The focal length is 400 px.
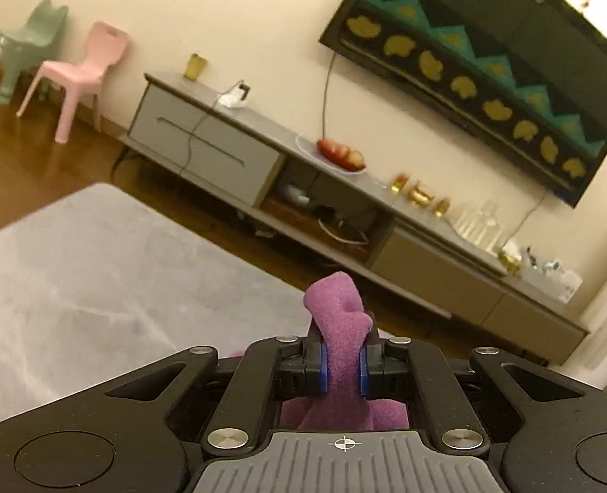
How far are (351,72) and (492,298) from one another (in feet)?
3.83

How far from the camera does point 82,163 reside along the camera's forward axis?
1.54 meters

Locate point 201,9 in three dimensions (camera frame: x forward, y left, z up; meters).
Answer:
(1.606, 0.513, 1.107)

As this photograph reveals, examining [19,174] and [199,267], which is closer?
[199,267]

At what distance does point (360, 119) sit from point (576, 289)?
1.47 metres

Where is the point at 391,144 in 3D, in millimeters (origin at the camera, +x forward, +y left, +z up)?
(1737, -396, 463)

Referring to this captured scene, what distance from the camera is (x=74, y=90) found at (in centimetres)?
152.7

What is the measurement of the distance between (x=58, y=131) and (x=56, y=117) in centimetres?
29.7

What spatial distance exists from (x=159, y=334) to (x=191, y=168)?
4.084 feet

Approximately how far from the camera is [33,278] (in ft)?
1.11

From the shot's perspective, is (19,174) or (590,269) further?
(590,269)

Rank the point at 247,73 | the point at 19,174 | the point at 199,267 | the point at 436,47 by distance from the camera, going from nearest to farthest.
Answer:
the point at 199,267 → the point at 19,174 → the point at 436,47 → the point at 247,73

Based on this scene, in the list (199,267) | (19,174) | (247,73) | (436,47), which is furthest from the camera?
(247,73)

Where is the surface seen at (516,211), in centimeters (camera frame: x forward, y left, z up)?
(177.1, -105.4, 17.2)

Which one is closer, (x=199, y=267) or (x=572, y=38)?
(x=199, y=267)

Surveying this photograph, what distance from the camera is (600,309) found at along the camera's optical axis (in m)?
1.64

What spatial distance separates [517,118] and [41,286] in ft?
5.89

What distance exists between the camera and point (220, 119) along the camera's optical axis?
56.64 inches

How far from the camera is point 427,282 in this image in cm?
154.7

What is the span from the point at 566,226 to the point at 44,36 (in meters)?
3.09

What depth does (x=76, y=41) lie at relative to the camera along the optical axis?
67.69 inches

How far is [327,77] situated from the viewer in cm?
166.0

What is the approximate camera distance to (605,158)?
59.46 inches
